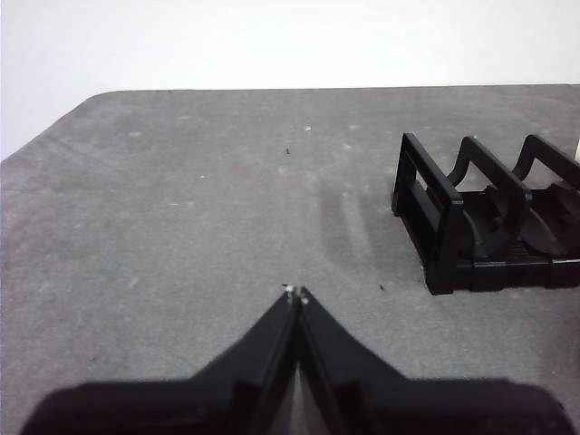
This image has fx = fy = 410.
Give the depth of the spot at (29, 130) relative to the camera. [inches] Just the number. 29.5
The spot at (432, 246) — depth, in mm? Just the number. 294
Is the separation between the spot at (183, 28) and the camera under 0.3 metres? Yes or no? No.
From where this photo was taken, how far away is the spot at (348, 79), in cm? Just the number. 72.7
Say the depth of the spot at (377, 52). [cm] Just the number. 70.6
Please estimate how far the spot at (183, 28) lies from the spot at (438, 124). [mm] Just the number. 434
